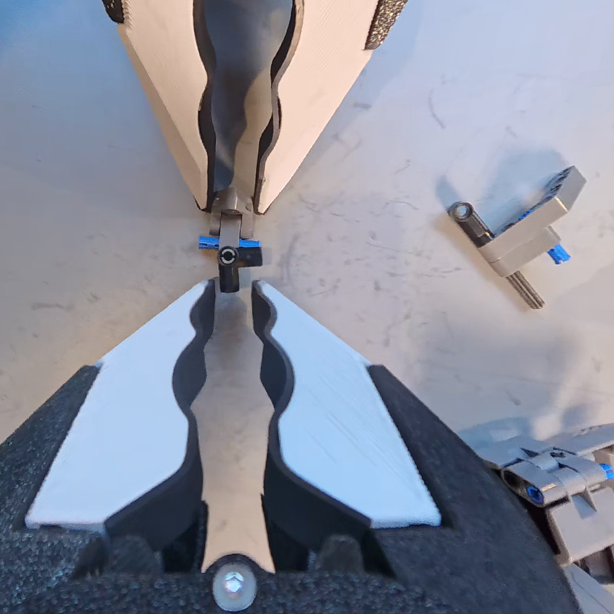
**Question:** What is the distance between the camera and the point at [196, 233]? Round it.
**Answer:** Roughly 16 cm from the viewpoint.

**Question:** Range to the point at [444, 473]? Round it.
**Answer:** About 7 cm from the camera.

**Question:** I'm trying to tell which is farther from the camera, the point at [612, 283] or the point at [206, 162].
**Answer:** the point at [612, 283]

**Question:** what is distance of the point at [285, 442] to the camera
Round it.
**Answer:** Depth: 8 cm.

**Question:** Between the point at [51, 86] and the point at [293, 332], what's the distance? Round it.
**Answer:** I get 14 cm.

